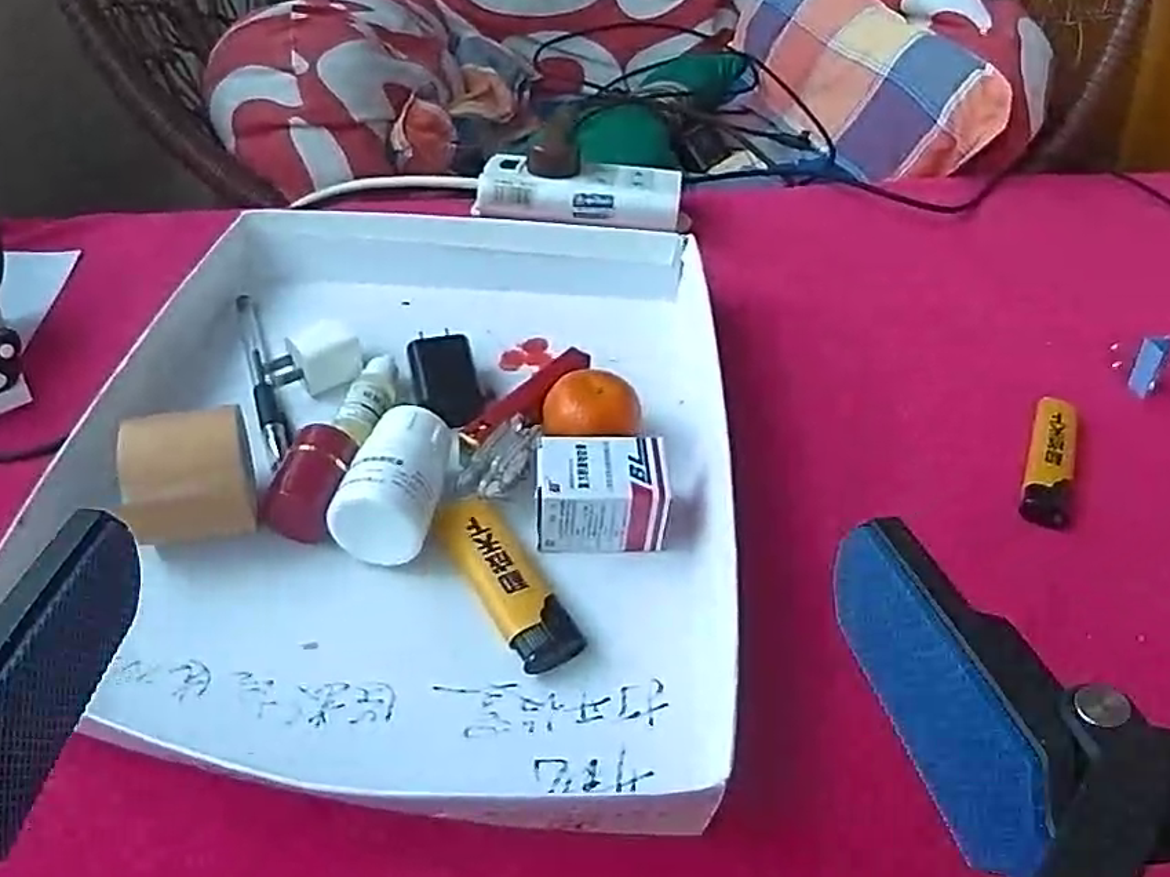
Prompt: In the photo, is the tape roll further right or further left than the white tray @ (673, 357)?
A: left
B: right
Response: A

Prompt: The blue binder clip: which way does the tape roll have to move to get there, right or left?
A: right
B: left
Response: A

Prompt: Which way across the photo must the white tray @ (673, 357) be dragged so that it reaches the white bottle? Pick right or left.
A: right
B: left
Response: B

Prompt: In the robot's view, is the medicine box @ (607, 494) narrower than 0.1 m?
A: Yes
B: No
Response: A

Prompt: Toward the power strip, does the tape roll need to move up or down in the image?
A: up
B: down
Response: A

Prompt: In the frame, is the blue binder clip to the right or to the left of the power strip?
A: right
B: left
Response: A

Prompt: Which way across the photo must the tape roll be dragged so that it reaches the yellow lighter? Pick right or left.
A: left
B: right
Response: B

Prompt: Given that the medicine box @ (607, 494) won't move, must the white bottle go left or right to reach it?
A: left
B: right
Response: B

